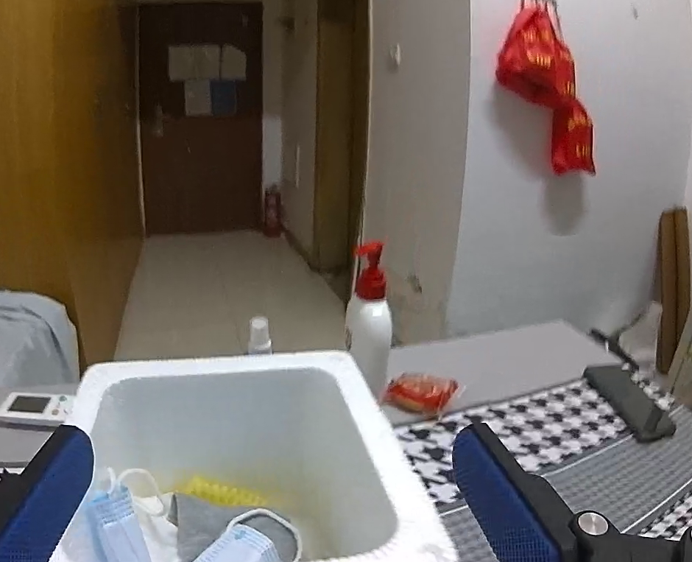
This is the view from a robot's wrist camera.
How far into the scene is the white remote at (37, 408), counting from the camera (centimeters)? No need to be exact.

approximately 41 centimeters

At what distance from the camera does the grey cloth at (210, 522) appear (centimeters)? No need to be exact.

approximately 26 centimeters

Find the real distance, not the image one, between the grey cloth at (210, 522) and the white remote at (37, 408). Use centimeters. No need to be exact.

approximately 29 centimeters

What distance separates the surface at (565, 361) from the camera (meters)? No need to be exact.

approximately 0.63 meters

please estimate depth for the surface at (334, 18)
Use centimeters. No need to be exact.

approximately 252 centimeters

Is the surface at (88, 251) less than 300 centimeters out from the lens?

yes

